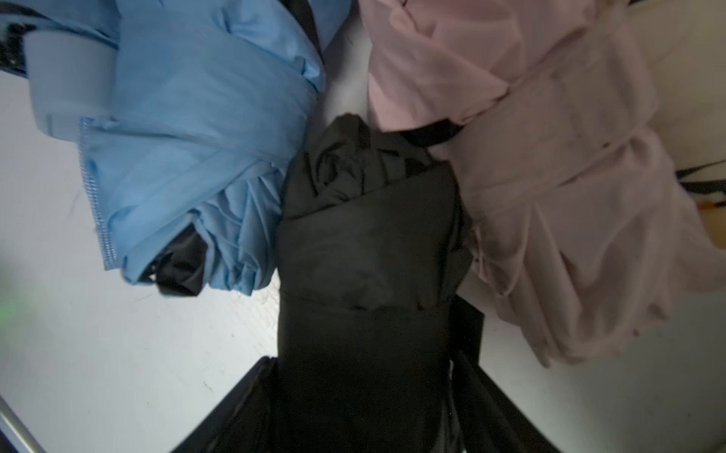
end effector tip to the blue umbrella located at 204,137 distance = 9.0 centimeters
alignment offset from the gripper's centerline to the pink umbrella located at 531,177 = right 5.0 centimeters and up 6.5 centimeters
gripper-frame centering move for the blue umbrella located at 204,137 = left 4.7 centimeters and up 7.6 centimeters
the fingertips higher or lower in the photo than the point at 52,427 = higher
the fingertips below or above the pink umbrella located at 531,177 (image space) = below
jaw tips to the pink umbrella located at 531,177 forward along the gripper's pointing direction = 1.3 centimeters
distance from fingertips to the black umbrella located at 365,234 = 5.4 centimeters
